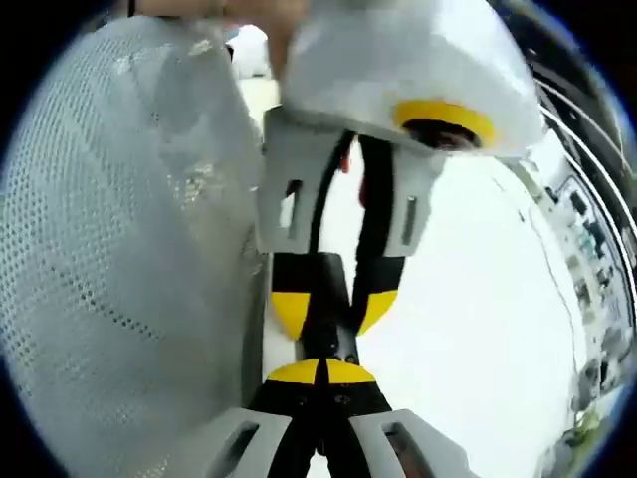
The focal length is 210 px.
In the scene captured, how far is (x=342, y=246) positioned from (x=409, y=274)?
0.07 m

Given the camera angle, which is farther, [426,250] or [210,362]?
[426,250]

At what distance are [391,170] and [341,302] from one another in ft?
0.34

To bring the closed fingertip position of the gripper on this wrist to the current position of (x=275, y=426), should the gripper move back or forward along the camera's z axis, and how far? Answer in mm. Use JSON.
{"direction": "back", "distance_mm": 80}

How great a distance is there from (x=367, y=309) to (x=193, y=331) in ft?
0.40

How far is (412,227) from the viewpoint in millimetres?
110

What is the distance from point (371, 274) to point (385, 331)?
0.07 m

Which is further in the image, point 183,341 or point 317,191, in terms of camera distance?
point 183,341

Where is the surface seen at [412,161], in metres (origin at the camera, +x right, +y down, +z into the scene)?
(0.047, -0.047, 0.090)

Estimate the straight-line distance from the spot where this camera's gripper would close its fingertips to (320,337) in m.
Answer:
0.01

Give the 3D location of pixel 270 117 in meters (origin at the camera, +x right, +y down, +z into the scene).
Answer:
(-0.020, -0.057, 0.070)

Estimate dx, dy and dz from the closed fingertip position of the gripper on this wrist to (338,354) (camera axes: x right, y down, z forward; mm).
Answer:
(2, 12, 6)

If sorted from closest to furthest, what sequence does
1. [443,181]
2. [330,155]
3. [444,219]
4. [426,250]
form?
[330,155]
[426,250]
[444,219]
[443,181]

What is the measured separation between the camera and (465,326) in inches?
6.89

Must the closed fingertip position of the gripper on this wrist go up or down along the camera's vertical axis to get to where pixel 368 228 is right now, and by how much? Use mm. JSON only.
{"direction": "up", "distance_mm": 72}

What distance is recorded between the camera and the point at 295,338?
13.8 cm

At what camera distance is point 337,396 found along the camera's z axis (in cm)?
6.8

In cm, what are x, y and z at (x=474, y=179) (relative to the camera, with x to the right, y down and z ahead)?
(38.3, -18.9, 38.8)

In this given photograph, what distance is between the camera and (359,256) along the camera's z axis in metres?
0.13

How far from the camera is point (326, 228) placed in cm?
20.2

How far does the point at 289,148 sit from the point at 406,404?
0.626 ft

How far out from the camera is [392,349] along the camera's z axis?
153 mm

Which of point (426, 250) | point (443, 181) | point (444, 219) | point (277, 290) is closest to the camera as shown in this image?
point (277, 290)

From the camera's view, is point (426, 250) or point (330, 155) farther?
point (426, 250)

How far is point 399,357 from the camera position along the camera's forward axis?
150mm

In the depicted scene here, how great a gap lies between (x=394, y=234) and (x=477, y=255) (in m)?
0.22

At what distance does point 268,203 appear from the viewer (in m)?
0.09
